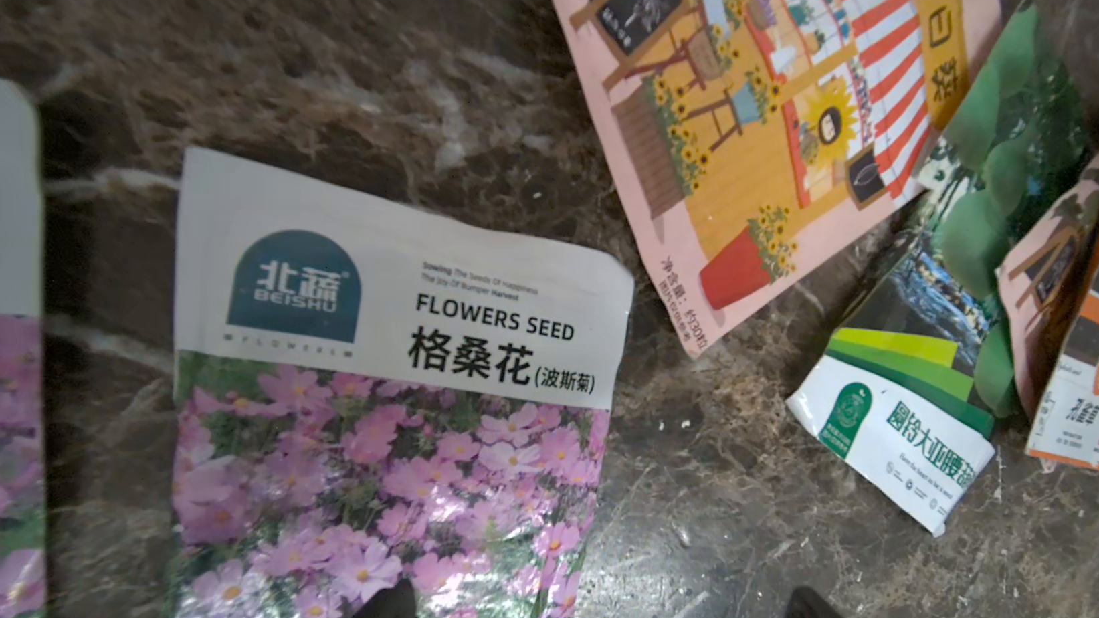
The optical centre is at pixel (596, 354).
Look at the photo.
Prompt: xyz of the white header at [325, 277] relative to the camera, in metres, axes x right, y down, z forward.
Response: (-0.064, -0.018, 0.107)

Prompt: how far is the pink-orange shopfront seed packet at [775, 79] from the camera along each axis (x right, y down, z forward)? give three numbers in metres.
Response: (0.058, -0.083, 0.142)

